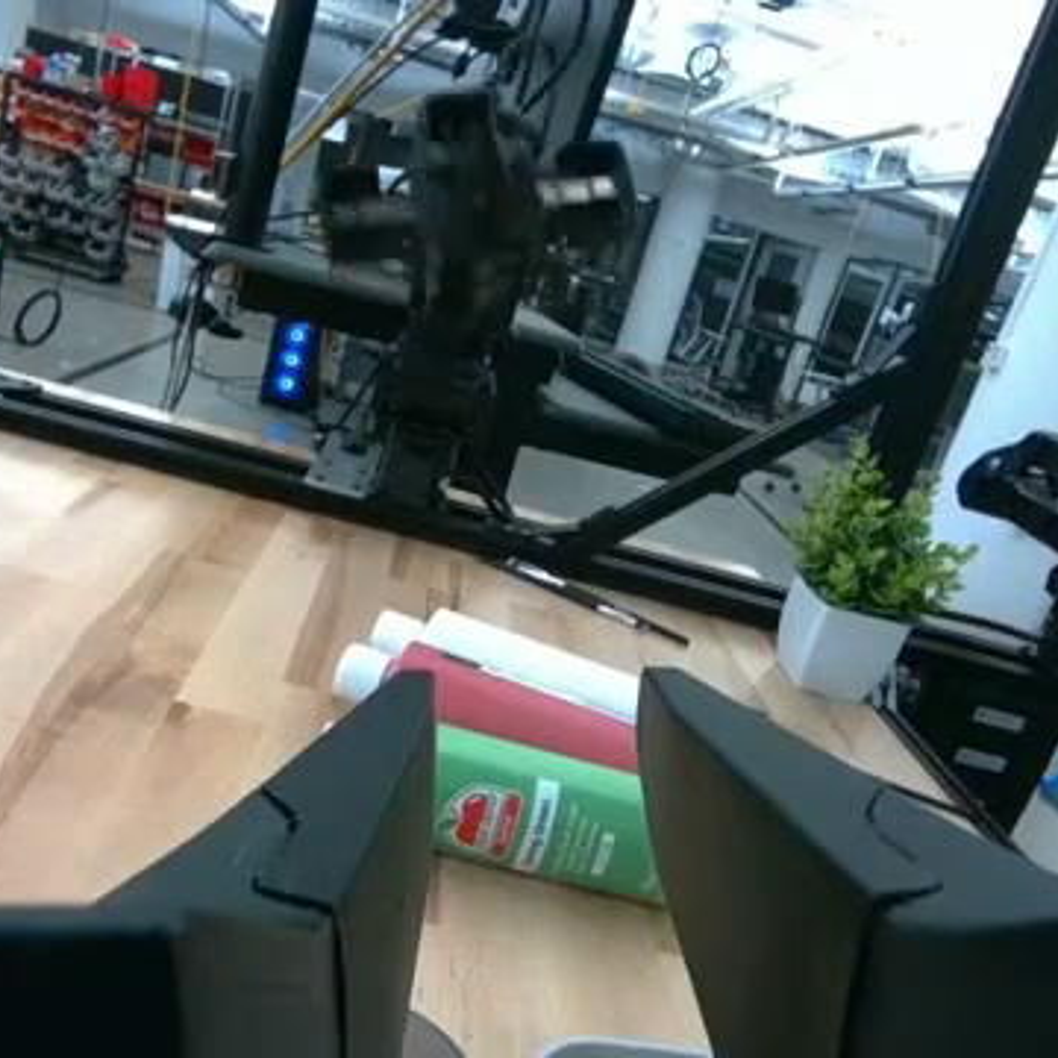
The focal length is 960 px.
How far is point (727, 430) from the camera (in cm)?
120.0
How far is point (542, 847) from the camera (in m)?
0.374
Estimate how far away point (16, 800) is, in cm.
35.3
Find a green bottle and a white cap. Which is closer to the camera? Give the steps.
Green bottle: pixel (539, 809), depth ≈ 37.1 cm
White cap: pixel (348, 674), depth ≈ 46.7 cm
Comparison: 37.1 < 46.7
Closer to the camera: green bottle
